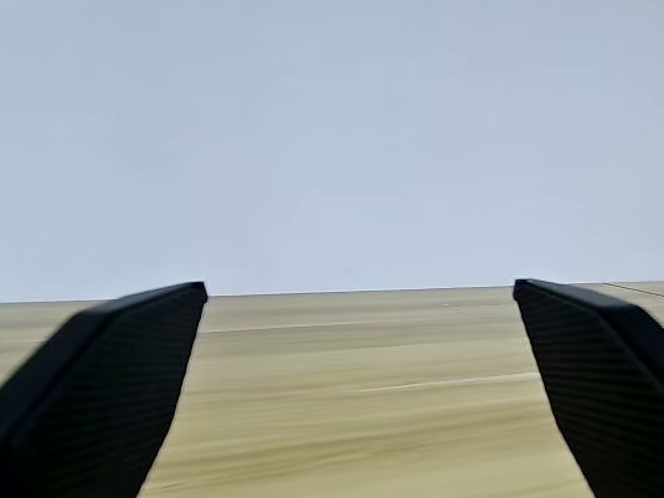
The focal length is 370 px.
I need the actual distance from the pale wall located at x=320, y=107 to the spot at x=351, y=296, not the on-screen one. Tell me briefly.
Roughly 34.2 centimeters.
For the log: distance between the spot at x=83, y=16 and the spot at x=98, y=255? Tell me briefly.
Best guess: 35.4 centimeters.
Distance of the pale wall located at x=320, y=107 from the lens? Answer in a sentence.
The depth is 64.2 centimeters.
